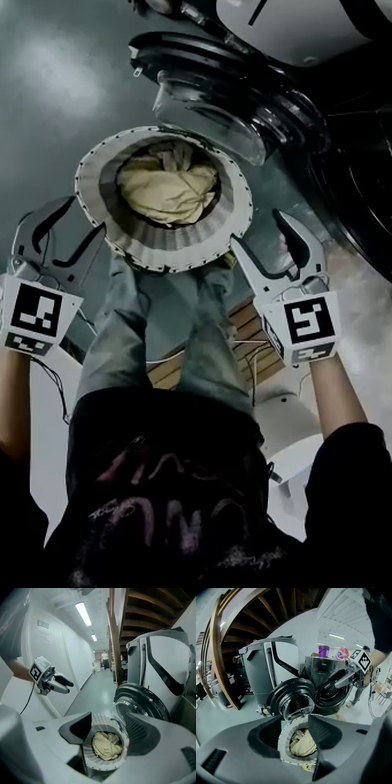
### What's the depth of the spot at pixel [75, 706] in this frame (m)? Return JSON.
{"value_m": 1.40}

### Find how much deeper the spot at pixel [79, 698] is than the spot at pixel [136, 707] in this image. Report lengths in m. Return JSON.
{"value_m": 1.42}

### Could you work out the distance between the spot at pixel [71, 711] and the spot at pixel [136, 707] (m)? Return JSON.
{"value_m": 1.37}

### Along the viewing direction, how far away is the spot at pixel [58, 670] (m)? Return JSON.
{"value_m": 1.15}

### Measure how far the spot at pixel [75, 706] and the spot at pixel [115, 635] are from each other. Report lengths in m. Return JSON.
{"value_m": 1.89}

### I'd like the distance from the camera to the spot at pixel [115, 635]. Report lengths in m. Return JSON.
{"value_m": 0.99}

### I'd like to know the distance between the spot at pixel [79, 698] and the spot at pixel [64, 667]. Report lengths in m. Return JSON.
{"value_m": 0.92}

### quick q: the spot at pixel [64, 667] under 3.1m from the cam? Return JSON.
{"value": true}

